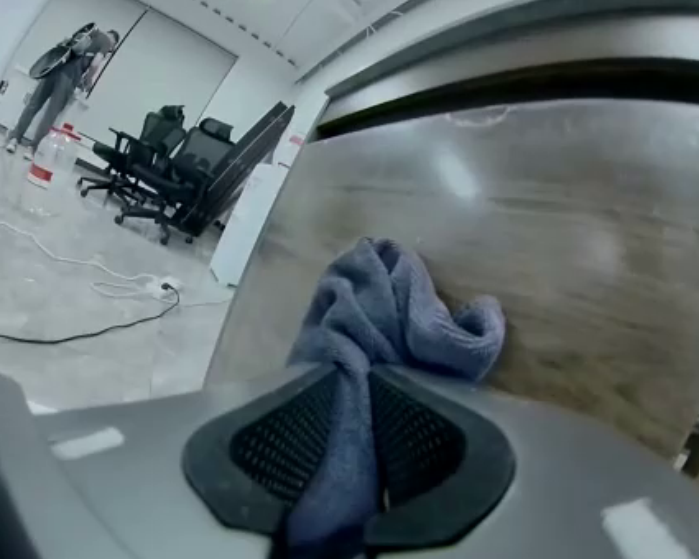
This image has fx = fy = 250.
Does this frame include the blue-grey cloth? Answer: yes
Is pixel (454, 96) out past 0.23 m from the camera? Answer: no
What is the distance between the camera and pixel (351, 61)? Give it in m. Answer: 1.763 m
